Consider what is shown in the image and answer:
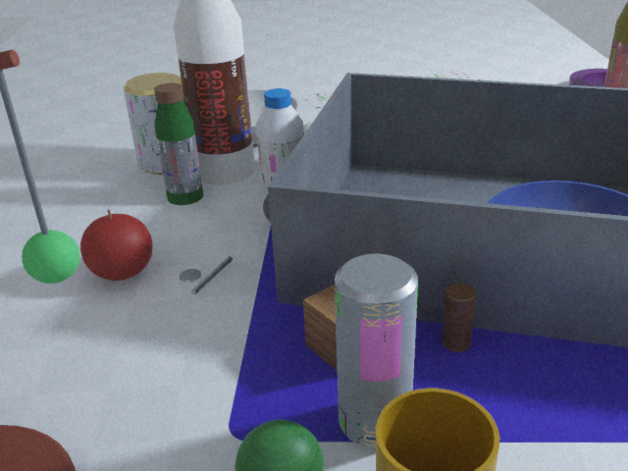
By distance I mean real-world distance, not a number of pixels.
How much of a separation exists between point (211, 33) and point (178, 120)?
0.10 m

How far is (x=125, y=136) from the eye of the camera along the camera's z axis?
3.213 feet

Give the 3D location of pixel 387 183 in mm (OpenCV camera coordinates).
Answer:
(88, -63, 821)

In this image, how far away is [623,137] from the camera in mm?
761

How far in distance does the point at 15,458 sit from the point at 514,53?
3.560 feet

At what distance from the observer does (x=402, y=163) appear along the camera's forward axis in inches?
33.46

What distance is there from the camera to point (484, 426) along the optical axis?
0.40 metres

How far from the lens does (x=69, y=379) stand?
558mm

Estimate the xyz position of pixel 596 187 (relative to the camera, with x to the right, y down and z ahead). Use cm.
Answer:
(29.0, -4.9, 69.2)

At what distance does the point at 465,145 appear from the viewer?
0.82m

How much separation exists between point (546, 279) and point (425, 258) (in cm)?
9.8

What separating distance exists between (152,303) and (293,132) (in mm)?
253

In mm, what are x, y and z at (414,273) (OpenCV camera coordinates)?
(64, 24, 434)

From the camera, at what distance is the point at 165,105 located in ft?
2.44

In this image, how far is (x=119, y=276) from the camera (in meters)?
0.65

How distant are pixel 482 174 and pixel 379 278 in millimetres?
446

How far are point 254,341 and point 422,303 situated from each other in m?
0.15

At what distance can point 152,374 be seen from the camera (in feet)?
1.83
